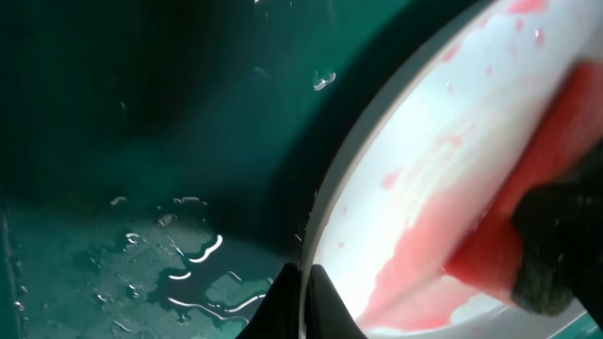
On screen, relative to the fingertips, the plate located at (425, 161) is higher.
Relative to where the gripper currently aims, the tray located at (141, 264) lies 45 mm left and 10 mm up.
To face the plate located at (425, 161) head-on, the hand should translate 39 mm right and 33 mm up.
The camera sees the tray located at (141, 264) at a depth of 86 mm.
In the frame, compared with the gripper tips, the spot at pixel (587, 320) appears lower.
